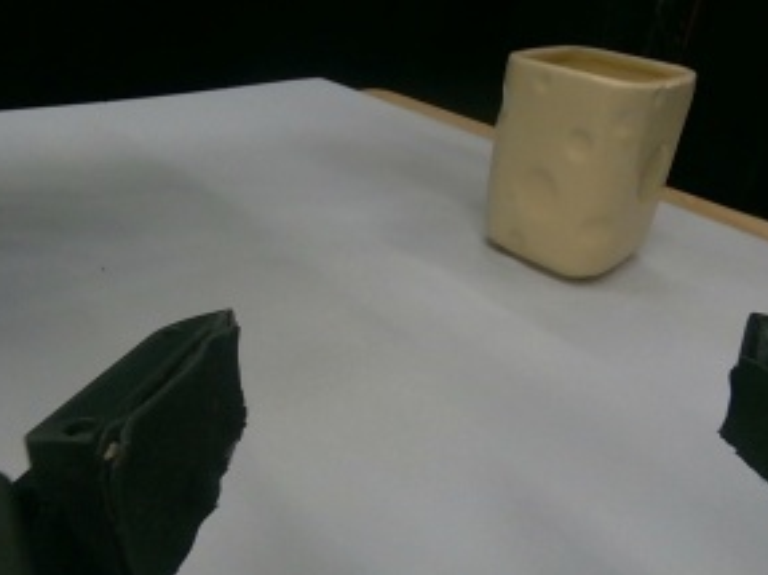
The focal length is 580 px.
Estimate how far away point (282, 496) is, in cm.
19.4
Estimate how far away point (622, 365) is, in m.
0.271
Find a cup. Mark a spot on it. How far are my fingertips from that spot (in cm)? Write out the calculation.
Where the fingertips would meet: pixel (470, 343), depth ≈ 11.2 cm
Cup: pixel (590, 156), depth ≈ 29.1 cm
Forward = object depth - fingertip depth = 29.1 - 11.2 = 17.9 cm
Right of the fingertips ≈ 7.4 cm
Down from the fingertips ≈ -8.3 cm
Distance = sqrt(forward^2 + right^2 + down^2) = sqrt(17.9^2 + 7.4^2 + (-8.3)^2) = 21.1 cm
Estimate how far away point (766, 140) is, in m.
1.543
